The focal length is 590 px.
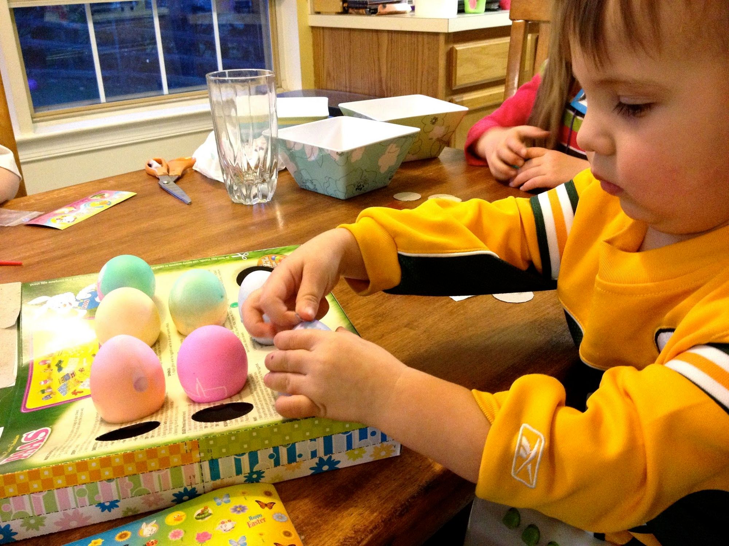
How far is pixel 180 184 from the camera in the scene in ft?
3.43

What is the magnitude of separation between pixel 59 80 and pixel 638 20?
2.22 metres

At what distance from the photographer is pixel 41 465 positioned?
1.24 ft

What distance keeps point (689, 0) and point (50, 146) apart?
2105mm

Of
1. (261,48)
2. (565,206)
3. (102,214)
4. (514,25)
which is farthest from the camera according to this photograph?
(261,48)

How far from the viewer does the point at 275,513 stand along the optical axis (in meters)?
0.39

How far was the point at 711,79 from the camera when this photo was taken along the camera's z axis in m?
0.39

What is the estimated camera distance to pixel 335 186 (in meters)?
0.95

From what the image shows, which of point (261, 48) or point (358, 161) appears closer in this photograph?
point (358, 161)

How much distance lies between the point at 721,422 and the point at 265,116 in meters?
0.75

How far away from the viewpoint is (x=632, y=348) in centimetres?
53

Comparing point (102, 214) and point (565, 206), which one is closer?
point (565, 206)

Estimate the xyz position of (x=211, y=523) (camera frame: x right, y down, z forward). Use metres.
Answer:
(-0.10, 0.16, 0.38)

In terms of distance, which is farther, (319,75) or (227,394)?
(319,75)

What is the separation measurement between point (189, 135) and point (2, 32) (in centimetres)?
71

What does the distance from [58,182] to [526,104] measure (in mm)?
1634

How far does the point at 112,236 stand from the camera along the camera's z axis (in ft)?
2.69

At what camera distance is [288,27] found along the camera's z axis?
2.56 meters

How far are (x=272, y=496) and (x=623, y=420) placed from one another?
0.25m

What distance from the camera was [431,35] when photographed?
6.87ft

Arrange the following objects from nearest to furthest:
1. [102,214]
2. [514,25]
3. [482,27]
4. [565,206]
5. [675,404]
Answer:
[675,404] < [565,206] < [102,214] < [514,25] < [482,27]

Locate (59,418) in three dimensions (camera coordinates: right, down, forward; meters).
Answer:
(-0.22, 0.11, 0.43)

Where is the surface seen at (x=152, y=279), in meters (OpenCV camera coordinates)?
(-0.22, 0.01, 0.61)
